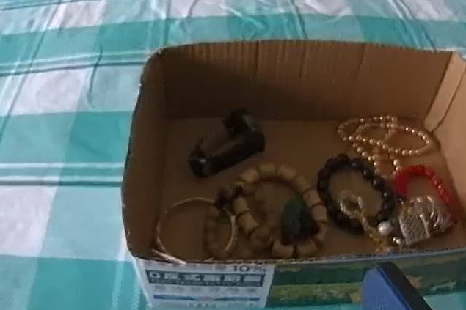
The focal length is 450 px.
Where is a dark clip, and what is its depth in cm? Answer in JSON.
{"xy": [237, 141], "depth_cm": 38.9}
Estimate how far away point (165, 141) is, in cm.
42.7
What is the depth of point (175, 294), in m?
0.306
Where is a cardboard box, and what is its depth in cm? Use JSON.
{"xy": [298, 89], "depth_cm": 41.5}
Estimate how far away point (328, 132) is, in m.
0.429
